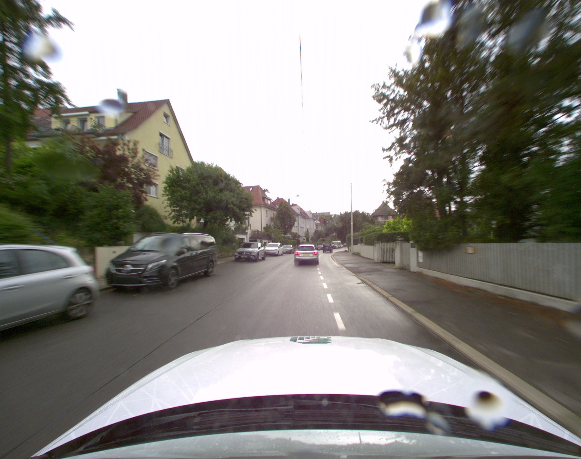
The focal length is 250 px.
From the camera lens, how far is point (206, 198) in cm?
2120

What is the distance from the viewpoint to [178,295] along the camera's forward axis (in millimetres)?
7365

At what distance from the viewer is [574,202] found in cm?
460

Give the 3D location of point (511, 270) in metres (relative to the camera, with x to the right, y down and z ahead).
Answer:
(5.11, 0.94, 5.44)

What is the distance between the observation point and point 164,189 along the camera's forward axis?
27911 mm

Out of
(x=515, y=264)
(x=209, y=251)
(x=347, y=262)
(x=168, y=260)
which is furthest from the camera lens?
(x=347, y=262)

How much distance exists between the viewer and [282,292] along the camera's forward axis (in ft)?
24.6

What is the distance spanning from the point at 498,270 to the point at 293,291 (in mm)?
5336

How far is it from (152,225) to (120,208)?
711 cm

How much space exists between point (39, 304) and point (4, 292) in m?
0.61

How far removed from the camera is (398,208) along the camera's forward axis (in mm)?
10118

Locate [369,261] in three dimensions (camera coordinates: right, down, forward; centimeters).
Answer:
(558, 221, 1723)

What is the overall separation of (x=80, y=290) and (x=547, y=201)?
9302mm

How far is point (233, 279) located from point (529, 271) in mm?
9227

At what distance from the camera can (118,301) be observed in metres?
6.77

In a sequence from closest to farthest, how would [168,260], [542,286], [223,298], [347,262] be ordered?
[542,286], [223,298], [168,260], [347,262]

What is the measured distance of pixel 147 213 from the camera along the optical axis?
61.5 feet

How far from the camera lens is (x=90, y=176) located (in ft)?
39.6

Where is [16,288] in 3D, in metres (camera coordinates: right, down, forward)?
(-4.36, 0.93, 4.30)

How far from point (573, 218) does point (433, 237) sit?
3.97 metres

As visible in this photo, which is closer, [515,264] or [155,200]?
[515,264]

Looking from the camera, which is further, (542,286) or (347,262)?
(347,262)

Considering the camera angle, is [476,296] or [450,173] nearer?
[476,296]
